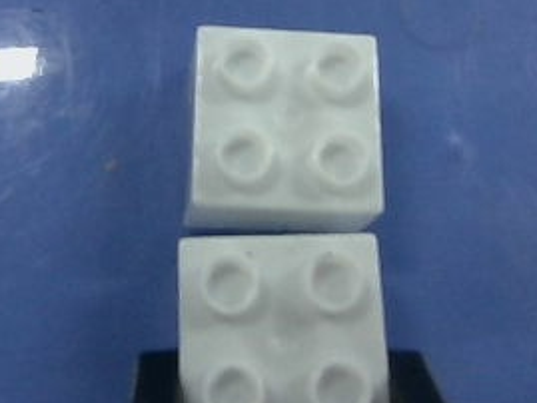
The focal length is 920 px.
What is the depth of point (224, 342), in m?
0.143
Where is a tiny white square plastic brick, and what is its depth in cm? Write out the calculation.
Location: (284, 160)
Edge pixels: (194, 127), (379, 134)
Size in the image = √((379 − 194)² + (134 − 127)²) = 185 px
True size ≈ 3.2 cm
Distance from the camera = focal length × true size / size in the image = 920 × 3.2 / 185 = 15.9 cm
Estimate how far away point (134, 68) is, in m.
0.178
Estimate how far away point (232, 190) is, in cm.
15.2
